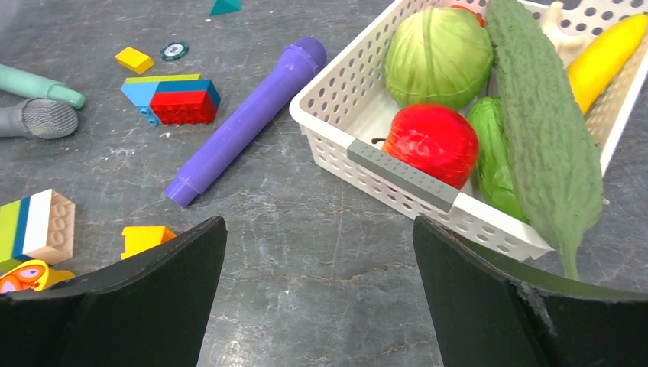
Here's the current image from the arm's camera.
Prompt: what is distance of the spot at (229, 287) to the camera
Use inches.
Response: 10.8

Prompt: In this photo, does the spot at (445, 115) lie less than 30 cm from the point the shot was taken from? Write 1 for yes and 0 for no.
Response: 1

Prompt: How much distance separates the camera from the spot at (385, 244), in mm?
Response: 280

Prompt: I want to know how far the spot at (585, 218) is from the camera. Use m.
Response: 0.161

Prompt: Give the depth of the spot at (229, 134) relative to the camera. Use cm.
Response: 32.4

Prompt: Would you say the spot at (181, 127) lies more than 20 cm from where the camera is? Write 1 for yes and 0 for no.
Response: 1

